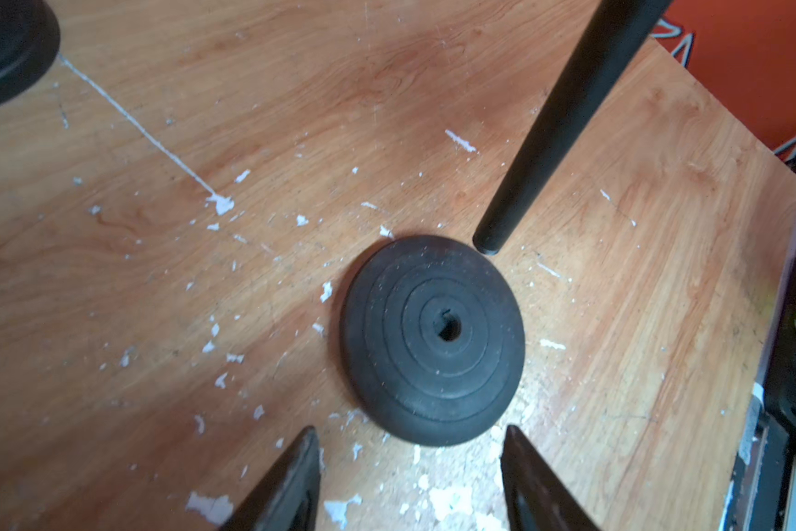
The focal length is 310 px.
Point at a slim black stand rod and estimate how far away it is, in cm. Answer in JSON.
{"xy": [622, 21], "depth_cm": 8.0}
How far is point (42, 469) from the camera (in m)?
0.123
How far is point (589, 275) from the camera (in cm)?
23.8
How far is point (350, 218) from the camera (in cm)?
19.8
